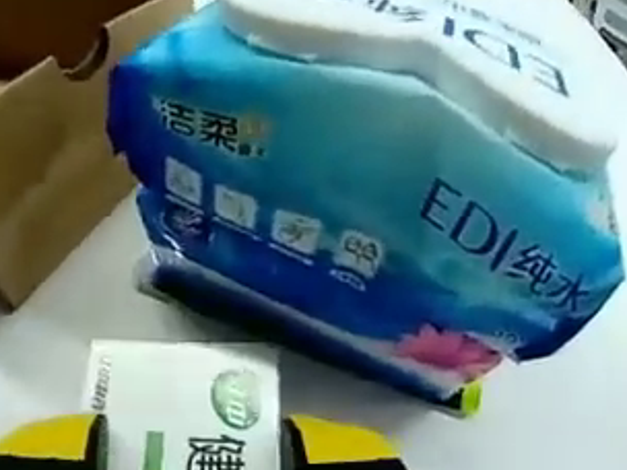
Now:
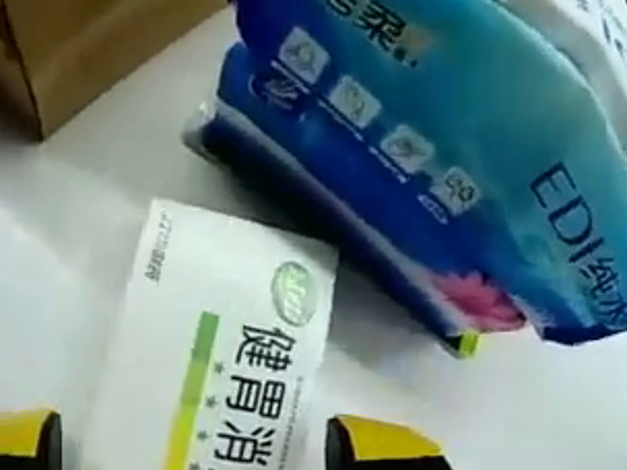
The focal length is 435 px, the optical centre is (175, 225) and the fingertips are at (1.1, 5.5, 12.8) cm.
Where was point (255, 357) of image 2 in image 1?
[206, 465]
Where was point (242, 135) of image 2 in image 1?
[179, 269]
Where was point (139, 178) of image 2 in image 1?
[100, 328]
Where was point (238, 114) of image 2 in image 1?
[169, 251]
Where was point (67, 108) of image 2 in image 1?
[32, 276]
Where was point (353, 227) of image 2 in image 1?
[305, 325]
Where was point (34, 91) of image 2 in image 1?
out of view
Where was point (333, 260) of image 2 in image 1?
[273, 359]
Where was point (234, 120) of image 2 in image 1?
[169, 258]
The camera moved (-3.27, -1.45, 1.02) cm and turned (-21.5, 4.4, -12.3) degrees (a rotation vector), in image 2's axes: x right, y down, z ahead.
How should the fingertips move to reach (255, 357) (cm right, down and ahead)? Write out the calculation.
Match in image 1: (206, 465)
Lens distortion: large, but it has little effect on this depth
With the camera's turn undone = (206, 465) rotated by (21.5, -4.4, 12.3) degrees = (141, 280)
Shift in x = 141 - 255 = -114 px
Pixels from centre = 141 - 175 = -34 px
Depth = (focal length × move right - pixels from centre × move ahead) / shift = (435 × (-3.27) - (-34) × 1.02) / (-114) = (-1422.45 - (-34.68)) / (-114) = -1387.77 / (-114) = 12.2 cm
Right of the camera ≈ 2.4 cm
Down from the camera ≈ 3.9 cm
From the fingertips = (right, down, depth) - fingertips = (2.4, 3.9, 12.2) - (1.1, 5.5, 12.8) = (1.3, -1.6, -0.6) cm
Between the fingers? maybe
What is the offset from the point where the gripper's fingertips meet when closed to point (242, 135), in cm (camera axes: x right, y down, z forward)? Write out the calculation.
Match in image 1: (179, 269)
Lens distortion: small
With the camera's turn undone = (179, 269) rotated by (21.5, -4.4, 12.3) degrees = (153, 100)
Shift in x = 153 - 242 = -89 px
Pixels from centre = 153 - 175 = -22 px
Depth = (focal length × move right - pixels from centre × move ahead) / shift = (435 × (-3.27) - (-22) × 1.02) / (-89) = (-1422.45 - (-22.44)) / (-89) = -1400.01 / (-89) = 15.7 cm
Right of the camera = (x - centre x) × depth / focal length = (242 - 175) × 15.7 / 435 = 2.4 cm
Down from the camera = (y - centre y) × depth / focal length = (135 - 225) × 15.7 / 435 = -3.2 cm
From the fingertips = (right, down, depth) - fingertips = (2.4, -3.2, 15.7) - (1.1, 5.5, 12.8) = (1.3, -8.7, 2.9) cm
Between the fingers? no
